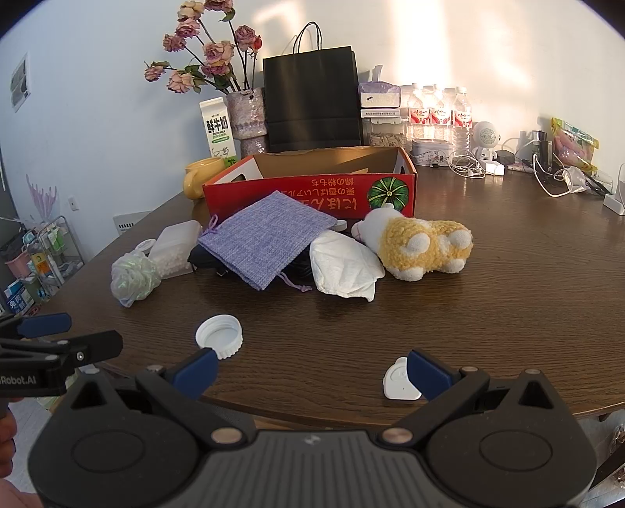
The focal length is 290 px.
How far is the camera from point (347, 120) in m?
0.668

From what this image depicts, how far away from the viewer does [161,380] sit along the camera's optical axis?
7.6cm

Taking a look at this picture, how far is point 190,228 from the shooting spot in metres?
0.367

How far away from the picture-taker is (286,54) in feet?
2.210

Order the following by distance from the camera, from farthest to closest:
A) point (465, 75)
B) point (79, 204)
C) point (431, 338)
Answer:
point (79, 204) → point (465, 75) → point (431, 338)

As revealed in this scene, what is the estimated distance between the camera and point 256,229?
0.311 m

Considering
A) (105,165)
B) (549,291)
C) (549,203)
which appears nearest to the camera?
(549,291)

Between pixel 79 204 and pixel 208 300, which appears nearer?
pixel 208 300

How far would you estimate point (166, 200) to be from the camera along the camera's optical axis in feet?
3.563

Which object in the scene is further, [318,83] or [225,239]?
[318,83]

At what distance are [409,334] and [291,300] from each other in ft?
0.386

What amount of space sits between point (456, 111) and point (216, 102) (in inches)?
26.59

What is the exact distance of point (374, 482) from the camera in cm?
4.2

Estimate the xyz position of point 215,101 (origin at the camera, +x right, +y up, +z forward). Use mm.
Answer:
(-279, 515, 680)

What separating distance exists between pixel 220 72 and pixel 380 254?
0.675 m

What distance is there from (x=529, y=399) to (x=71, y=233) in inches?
83.26

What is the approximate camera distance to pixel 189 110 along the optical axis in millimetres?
838

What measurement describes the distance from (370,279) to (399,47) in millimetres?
755

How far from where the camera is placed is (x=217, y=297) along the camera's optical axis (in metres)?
0.301

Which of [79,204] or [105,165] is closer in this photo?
[105,165]

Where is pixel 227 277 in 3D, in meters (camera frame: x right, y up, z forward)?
(-0.101, 0.005, 0.330)

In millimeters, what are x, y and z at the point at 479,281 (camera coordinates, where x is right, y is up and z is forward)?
(178, 0, 275)

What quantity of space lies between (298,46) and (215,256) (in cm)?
75.6
